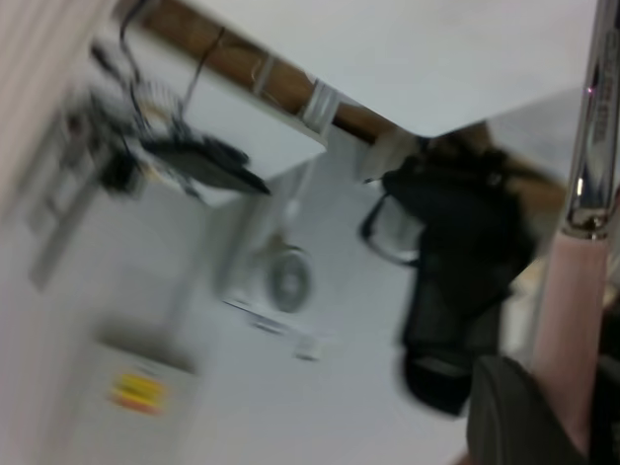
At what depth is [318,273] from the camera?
10.178 ft

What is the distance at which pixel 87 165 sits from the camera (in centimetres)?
202.9

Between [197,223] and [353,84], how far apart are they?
8.188 feet

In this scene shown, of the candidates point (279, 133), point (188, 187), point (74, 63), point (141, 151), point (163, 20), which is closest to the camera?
point (74, 63)

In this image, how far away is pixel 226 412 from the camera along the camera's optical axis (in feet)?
10.43

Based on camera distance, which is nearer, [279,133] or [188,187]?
[279,133]

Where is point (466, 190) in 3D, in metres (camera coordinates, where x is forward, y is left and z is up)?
(2.114, -0.548, 0.149)

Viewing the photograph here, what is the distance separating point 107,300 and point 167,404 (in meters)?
0.62

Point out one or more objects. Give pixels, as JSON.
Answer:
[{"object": "pink spoon", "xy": [575, 310]}]

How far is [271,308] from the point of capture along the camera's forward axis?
2661mm

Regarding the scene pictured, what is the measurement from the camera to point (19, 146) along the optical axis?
73.8 cm

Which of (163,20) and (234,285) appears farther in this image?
(234,285)

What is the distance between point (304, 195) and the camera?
2993 mm

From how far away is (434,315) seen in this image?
259.3 cm

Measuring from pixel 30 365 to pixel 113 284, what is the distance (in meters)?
0.55

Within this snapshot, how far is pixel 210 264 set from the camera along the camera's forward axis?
3136 millimetres

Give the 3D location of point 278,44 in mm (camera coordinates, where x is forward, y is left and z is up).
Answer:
(679, 35, 211)

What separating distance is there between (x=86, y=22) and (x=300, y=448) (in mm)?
2892
